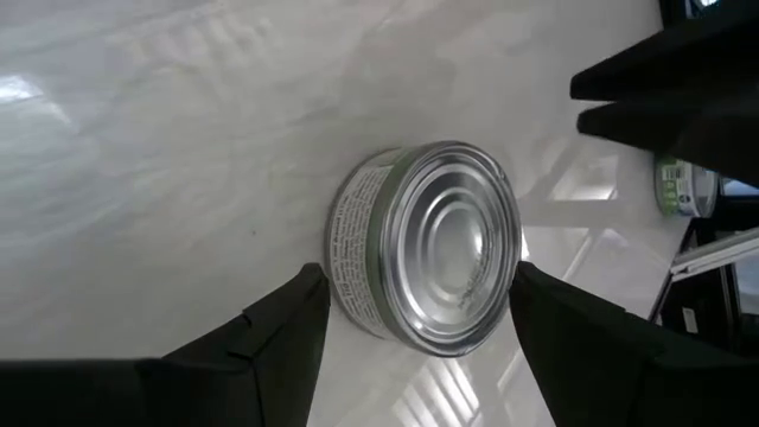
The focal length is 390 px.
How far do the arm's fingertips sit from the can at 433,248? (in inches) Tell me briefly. The gap from the gripper tips to the can at 433,248 is around 1.1 inches.
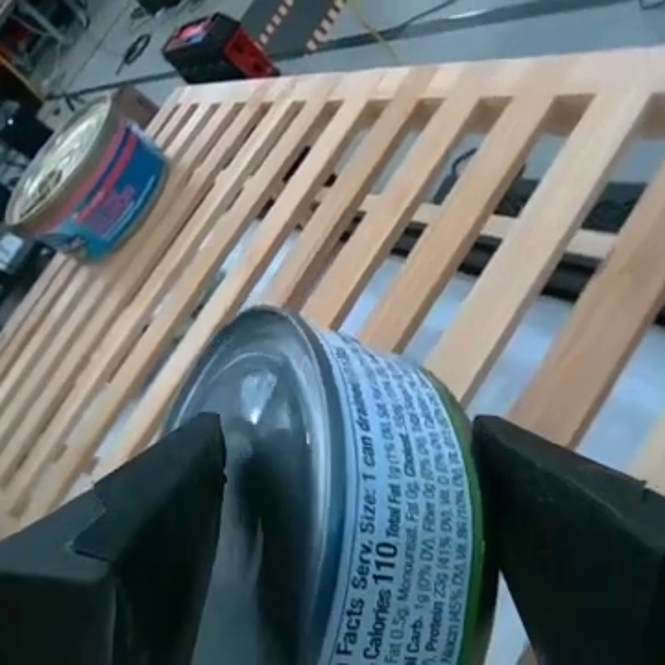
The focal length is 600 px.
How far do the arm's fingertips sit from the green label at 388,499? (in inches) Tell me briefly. The gap from the gripper tips to the green label at 388,499 is around 1.0 inches.
